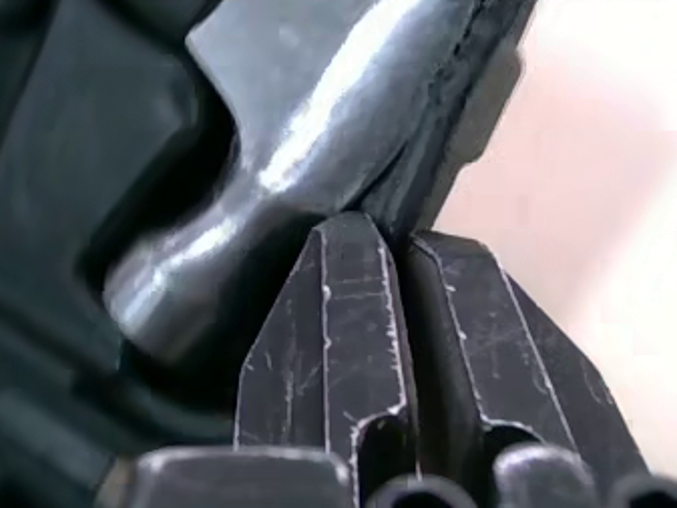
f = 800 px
Find the distance between the point at (430, 165) and the camera. (in mm) About 93 mm
Depth reading at the point at (296, 85), in mm? About 89 mm
Give me the range from the camera to the point at (91, 117). (in mm) About 93 mm
So is the point at (394, 19) further from the camera than 50 mm, would you say? Yes
Let me know the depth of the point at (19, 488). (in mm) About 93 mm
